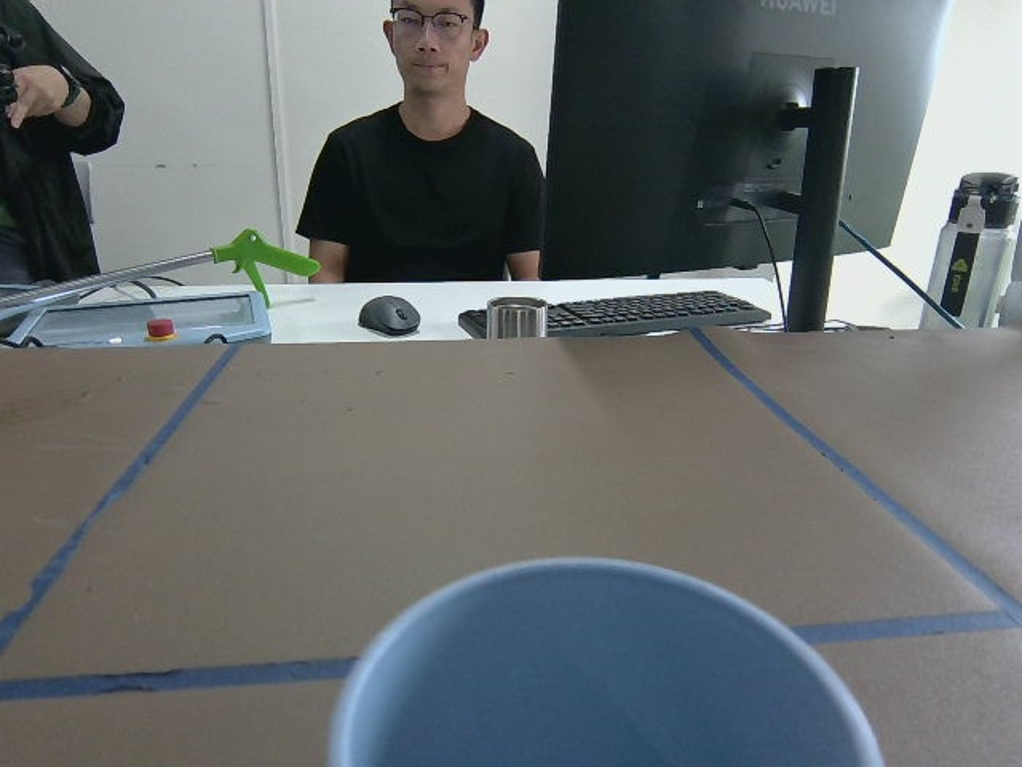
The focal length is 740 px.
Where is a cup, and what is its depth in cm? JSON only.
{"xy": [513, 318], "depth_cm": 68.3}
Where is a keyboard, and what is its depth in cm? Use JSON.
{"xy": [633, 315], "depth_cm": 104.7}
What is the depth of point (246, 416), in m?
0.481
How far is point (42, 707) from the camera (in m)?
0.245
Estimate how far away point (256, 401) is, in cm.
50.5
